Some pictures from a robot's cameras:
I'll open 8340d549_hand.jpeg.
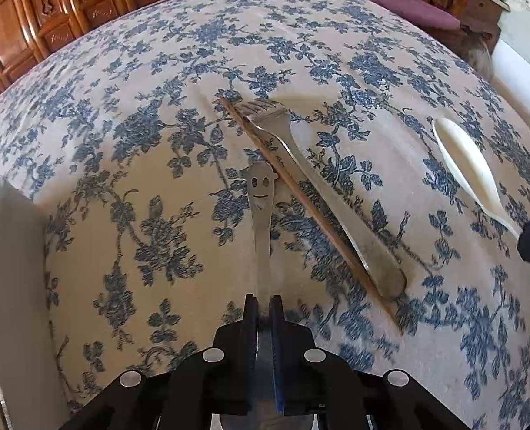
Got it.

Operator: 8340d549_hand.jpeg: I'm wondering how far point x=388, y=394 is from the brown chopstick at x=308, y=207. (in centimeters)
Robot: 11.1 centimetres.
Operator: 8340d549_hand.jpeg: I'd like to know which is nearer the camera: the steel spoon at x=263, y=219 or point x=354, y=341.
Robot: Point x=354, y=341.
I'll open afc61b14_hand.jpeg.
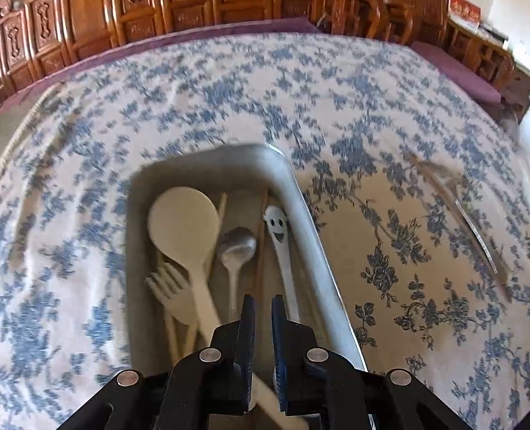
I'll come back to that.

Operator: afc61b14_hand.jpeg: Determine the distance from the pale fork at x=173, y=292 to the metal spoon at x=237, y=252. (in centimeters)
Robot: 5.6 centimetres.
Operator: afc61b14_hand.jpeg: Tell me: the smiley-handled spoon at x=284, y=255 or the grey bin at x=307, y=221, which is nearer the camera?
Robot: The grey bin.
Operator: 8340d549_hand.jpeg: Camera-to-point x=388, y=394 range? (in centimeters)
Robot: 5.7 centimetres.
